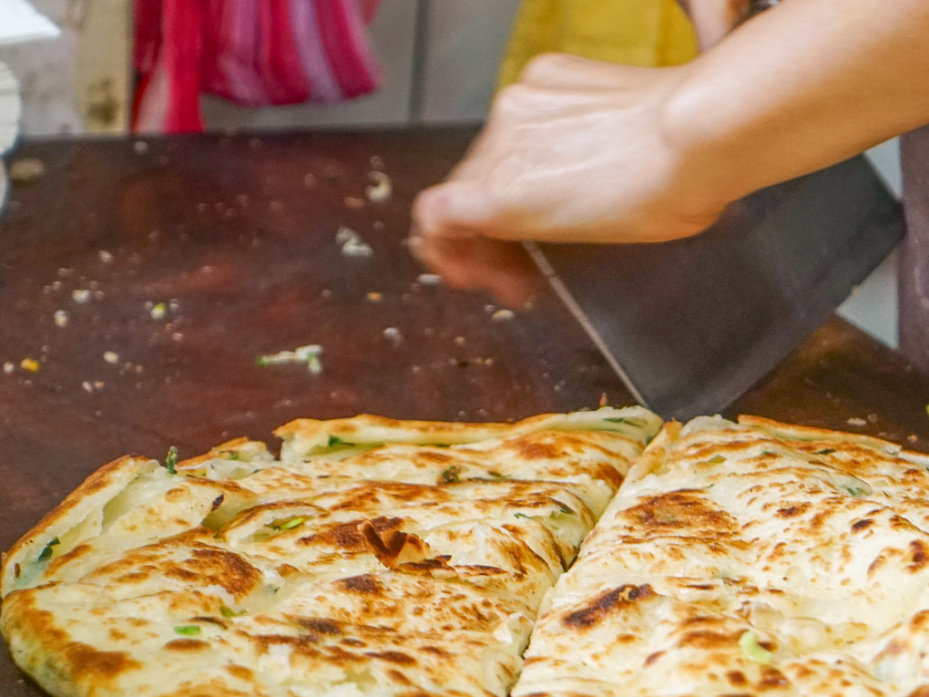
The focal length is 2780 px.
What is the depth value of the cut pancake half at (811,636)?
76.0 centimeters

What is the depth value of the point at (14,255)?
108.5 centimeters

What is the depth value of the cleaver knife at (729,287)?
90.4 centimeters

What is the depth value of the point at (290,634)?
74.0 centimeters

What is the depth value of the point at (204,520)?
81.3 centimeters

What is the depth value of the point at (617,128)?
79.5 centimeters

